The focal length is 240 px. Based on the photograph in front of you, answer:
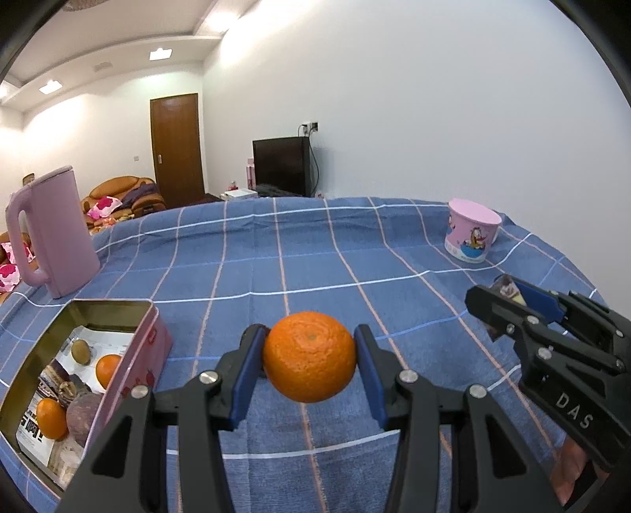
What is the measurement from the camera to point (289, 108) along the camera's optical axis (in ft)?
5.386

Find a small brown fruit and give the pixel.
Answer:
[81, 351]

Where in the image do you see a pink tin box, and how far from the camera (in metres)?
[118, 379], 0.115 metres

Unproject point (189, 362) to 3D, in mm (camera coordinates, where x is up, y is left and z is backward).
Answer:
(-83, 106, -185)

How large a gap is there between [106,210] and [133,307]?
131.19 inches

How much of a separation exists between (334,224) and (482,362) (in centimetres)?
30.7

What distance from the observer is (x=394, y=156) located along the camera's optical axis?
1.125 meters

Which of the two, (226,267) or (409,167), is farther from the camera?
(409,167)

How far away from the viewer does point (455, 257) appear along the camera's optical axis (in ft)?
1.176

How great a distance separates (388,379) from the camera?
7.6 centimetres

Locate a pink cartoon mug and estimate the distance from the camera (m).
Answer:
(471, 235), 0.321 m

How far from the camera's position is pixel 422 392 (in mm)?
66

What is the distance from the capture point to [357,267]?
0.331 m

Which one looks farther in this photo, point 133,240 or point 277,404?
point 133,240

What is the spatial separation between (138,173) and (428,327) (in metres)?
4.432

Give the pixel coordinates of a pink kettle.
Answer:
[55,233]

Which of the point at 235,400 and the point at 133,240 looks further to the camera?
the point at 133,240

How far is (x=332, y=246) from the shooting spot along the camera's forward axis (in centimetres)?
38.7

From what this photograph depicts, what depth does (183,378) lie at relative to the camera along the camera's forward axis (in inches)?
6.73

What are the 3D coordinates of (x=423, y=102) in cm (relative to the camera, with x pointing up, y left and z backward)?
(80.1, -54.8, -85.1)

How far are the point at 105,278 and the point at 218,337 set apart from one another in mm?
285
